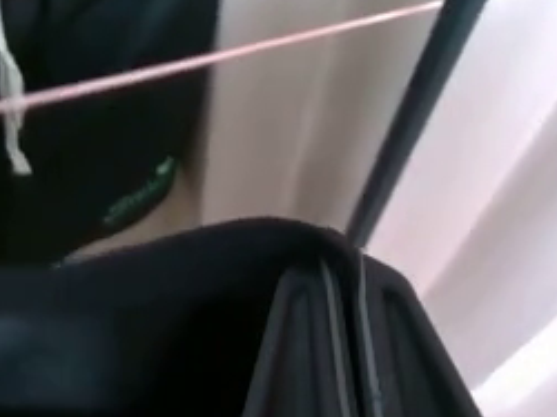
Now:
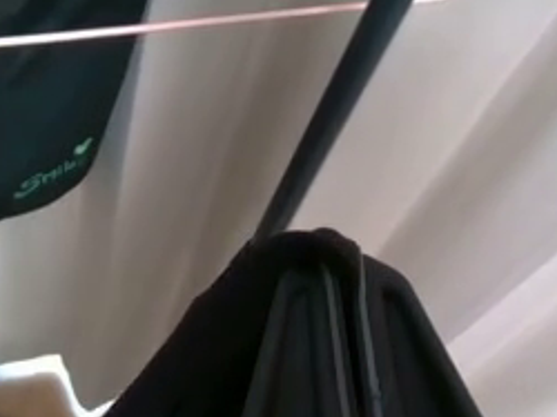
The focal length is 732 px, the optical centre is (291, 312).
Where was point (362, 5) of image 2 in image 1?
[438, 3]
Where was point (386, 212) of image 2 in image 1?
[472, 196]
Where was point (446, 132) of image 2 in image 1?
[526, 115]
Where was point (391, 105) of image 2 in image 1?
[467, 95]
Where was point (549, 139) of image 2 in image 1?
out of view
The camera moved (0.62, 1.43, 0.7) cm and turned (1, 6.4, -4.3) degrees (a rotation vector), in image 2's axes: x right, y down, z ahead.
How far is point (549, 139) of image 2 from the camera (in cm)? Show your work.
Same point in image 1: out of view, so can't triangulate
Depth by eye: about 64.1 cm
